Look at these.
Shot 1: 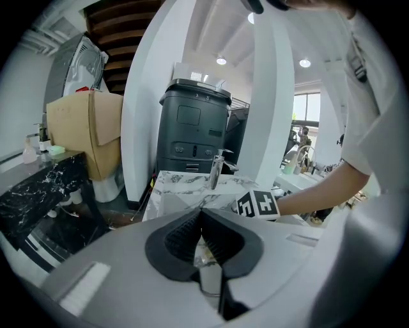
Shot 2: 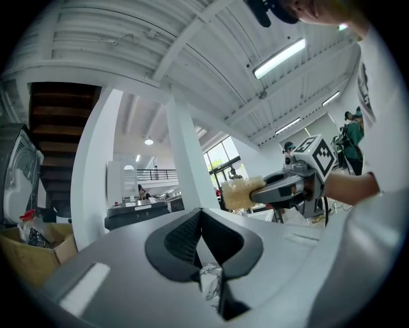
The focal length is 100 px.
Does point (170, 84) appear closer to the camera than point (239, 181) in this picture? No
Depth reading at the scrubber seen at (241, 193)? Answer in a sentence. The estimated depth of the scrubber seen at (241, 193) from the camera is 0.175m.
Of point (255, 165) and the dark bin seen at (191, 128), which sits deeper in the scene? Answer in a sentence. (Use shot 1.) Of point (255, 165) and the dark bin seen at (191, 128), the one sitting further away is the dark bin seen at (191, 128).
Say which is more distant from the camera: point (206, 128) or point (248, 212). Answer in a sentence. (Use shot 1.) Between point (206, 128) and point (248, 212), the one lying at greater depth is point (206, 128).
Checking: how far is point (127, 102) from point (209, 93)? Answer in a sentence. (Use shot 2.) The actual distance between point (127, 102) and point (209, 93) is close to 2.778m.
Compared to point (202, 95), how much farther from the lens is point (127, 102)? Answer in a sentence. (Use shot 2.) The depth gap between point (202, 95) and the farther point (127, 102) is 0.783m.
